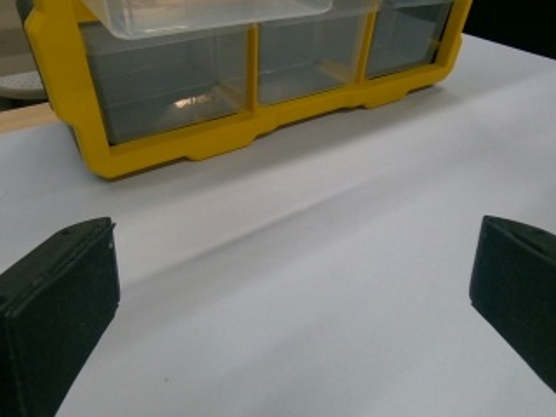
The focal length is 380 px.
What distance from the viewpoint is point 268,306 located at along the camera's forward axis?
0.20 meters

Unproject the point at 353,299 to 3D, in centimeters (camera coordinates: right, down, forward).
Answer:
(4.1, 5.0, 20.8)

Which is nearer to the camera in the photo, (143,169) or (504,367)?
(504,367)

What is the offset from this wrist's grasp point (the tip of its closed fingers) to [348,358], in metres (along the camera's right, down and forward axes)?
(0.031, 0.064, 0.067)

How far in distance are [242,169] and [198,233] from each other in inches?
2.99

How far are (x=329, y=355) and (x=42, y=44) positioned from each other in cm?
21.7

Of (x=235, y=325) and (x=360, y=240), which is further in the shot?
(x=360, y=240)

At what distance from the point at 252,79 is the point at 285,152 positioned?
64 millimetres

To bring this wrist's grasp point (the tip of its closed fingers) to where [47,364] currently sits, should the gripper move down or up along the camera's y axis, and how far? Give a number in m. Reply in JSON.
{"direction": "down", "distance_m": 0.018}

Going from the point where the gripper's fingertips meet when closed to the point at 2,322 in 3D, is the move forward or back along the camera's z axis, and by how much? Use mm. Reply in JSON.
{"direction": "back", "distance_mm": 63}

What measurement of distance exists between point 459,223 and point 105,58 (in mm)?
252

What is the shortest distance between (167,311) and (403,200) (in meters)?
0.18

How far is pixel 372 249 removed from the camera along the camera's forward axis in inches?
9.36

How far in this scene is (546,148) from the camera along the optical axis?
34.7 cm

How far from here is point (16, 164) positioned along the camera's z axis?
27.8 cm

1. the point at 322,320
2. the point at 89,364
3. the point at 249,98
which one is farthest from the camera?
the point at 249,98

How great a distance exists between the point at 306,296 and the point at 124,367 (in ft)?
0.32

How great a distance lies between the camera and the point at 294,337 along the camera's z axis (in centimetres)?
18.7

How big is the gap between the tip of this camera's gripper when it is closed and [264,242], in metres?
0.12

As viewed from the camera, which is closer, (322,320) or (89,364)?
(89,364)

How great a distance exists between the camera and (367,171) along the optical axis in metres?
0.30

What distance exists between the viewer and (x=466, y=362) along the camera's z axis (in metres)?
0.18

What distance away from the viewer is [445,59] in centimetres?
42.0

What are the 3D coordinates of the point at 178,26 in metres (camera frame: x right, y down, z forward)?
(-0.043, -0.078, 0.159)

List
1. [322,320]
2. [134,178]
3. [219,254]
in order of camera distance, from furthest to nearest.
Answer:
1. [134,178]
2. [219,254]
3. [322,320]

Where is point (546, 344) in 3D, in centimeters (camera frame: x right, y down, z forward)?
(5.0, 2.6, 7.4)

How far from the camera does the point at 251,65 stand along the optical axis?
287mm
